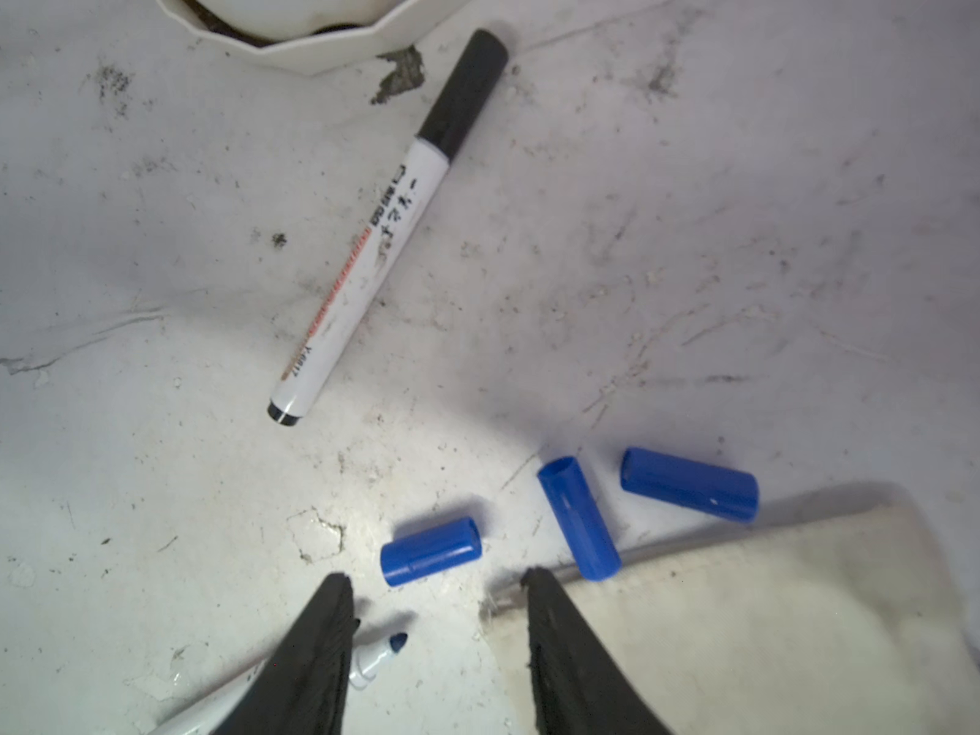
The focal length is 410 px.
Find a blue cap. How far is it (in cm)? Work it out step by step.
Location: (719, 491)
Edges: (684, 506), (696, 462)
Size in the image = sqrt((696 - 684)^2 + (506 - 462)^2) = 46 px
Physical size ≈ 1.3 cm
Distance = focal length * physical size / size in the image = 410 * 1.3 / 46 = 11.6 cm
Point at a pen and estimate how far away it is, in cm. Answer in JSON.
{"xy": [479, 67], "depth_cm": 12.6}
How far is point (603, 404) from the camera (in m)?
0.135
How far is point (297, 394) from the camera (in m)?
0.146
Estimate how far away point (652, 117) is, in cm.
12.6
